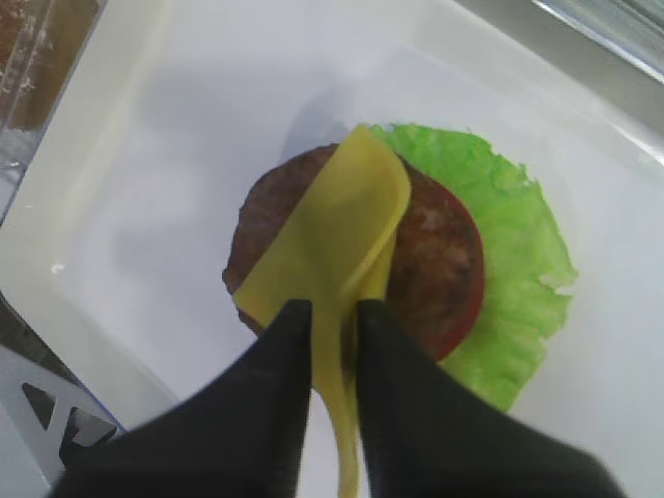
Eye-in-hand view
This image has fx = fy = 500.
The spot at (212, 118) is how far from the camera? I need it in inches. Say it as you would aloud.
ten inches

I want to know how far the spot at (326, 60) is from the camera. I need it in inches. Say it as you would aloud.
nine inches

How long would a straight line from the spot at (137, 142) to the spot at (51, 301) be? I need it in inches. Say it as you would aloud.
four inches

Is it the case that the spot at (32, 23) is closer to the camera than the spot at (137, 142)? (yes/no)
yes

